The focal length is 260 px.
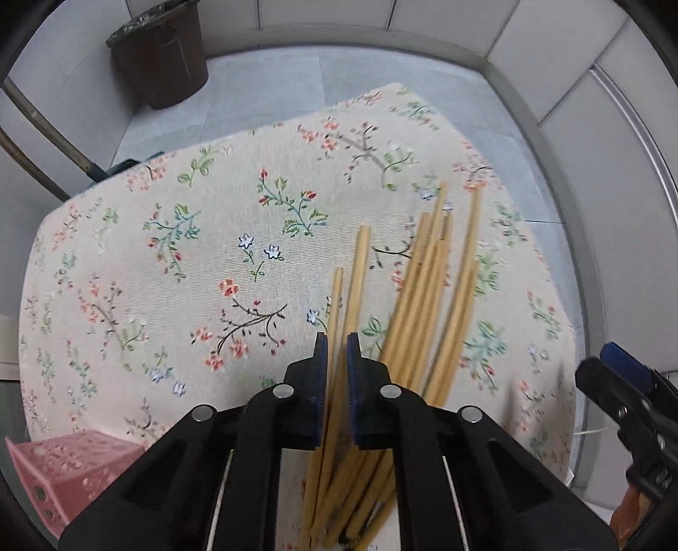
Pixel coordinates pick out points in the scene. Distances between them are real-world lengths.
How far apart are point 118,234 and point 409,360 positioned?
0.709 feet

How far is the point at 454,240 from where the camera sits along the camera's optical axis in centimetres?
16.6

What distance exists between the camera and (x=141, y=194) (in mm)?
143

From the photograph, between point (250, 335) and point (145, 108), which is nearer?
point (250, 335)

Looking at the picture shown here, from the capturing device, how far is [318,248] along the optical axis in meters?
0.154

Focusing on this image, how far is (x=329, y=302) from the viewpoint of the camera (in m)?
0.149

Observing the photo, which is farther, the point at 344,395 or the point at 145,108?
the point at 145,108

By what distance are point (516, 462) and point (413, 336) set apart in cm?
10.6

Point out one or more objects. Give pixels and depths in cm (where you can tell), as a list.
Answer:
- dark bin [165, 55]
- metal pole [54, 137]
- pink perforated basket [64, 471]
- floral tablecloth [170, 271]: 14.0 cm

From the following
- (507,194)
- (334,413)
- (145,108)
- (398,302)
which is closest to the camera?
(334,413)

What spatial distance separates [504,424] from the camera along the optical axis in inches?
5.52

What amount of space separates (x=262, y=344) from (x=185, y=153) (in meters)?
0.147

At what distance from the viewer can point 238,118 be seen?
1.637 feet

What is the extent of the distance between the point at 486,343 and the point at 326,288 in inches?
4.43

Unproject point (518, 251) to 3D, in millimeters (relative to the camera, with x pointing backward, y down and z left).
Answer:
(-175, -21, -145)

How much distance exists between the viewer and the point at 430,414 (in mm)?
68

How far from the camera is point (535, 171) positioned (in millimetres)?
572

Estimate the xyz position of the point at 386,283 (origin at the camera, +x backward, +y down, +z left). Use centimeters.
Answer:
(-15.5, 0.4, -2.8)
